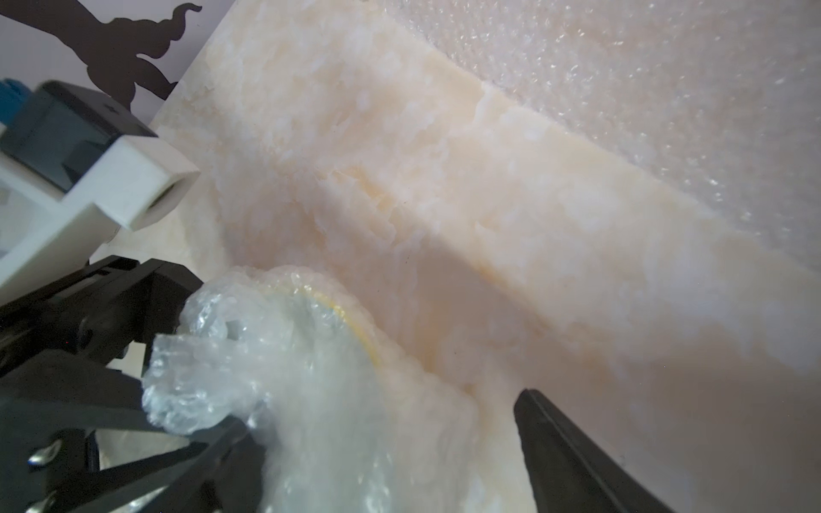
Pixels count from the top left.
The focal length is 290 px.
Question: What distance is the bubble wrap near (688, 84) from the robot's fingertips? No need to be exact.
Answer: Distance from the claw tips to the bubble wrap near (688, 84) is estimated at 18 cm.

